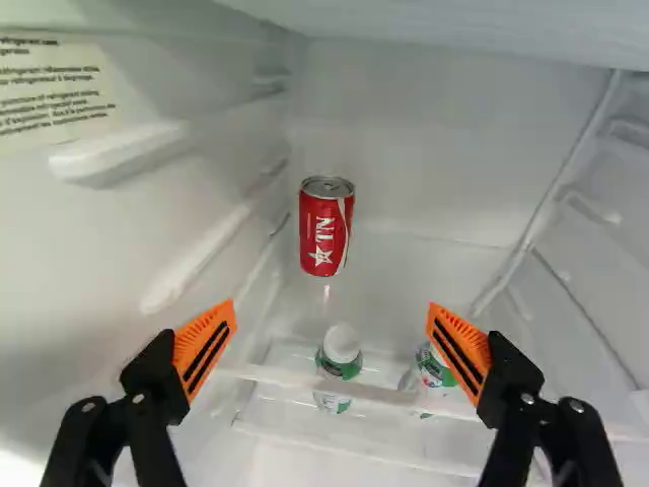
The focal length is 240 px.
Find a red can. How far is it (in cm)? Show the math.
Position in the image: (327, 238)
Opposite edges: (326, 177), (326, 276)
Apparent size = 276 - 177 = 99 px
Real size ≈ 11.0 cm
Distance from the camera = focal length · real size / apparent size = 240 · 11.0 / 99 = 26.7 cm
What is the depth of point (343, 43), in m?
0.27
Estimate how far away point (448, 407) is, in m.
0.19
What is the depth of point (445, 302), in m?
0.46
